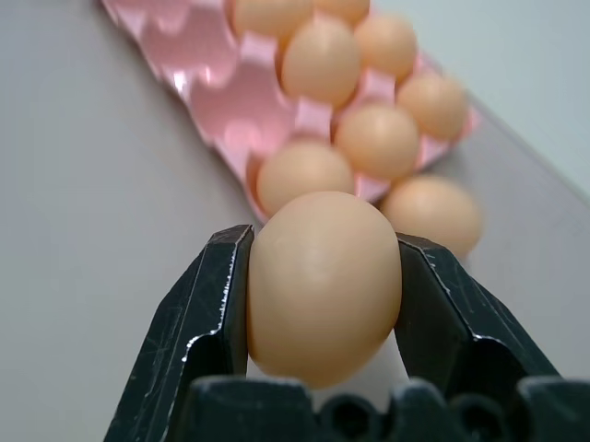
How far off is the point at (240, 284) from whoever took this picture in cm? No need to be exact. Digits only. 7
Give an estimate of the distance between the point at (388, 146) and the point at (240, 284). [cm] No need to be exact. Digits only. 12
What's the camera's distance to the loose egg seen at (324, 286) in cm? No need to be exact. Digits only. 8
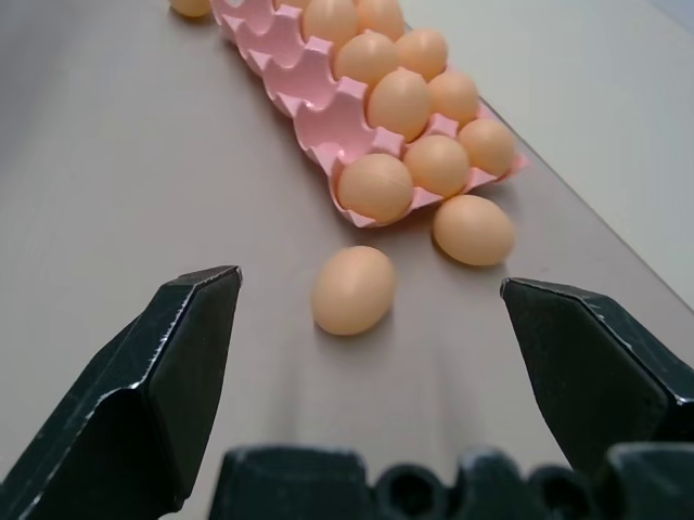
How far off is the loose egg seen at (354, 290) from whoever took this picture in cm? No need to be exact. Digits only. 20
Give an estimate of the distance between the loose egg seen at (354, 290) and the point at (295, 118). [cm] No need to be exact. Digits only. 13
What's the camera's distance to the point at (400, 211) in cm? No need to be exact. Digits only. 24
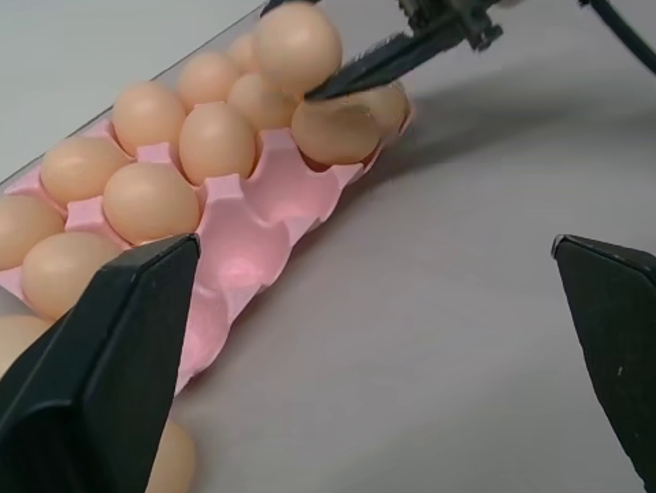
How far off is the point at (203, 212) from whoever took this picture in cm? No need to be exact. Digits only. 26
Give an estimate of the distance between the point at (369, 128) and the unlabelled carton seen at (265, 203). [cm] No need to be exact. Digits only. 7
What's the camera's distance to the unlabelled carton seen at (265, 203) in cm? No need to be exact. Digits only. 28
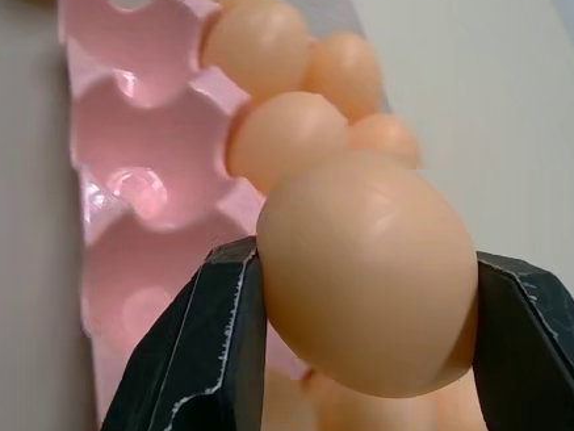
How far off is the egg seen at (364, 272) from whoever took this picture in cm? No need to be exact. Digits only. 8
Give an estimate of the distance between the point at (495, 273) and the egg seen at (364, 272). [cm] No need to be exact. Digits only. 2
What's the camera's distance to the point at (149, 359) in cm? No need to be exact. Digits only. 7
